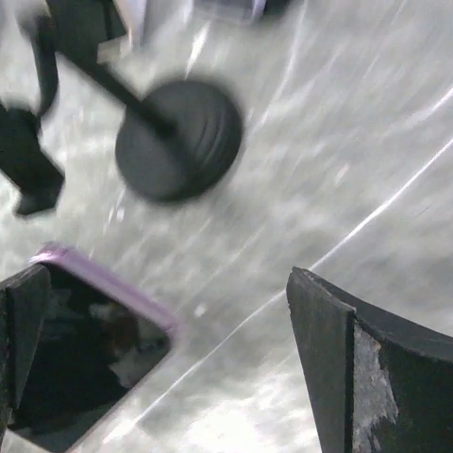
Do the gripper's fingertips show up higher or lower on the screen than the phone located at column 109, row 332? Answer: higher
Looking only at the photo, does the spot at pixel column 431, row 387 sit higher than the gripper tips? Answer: no
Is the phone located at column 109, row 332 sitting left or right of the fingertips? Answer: left
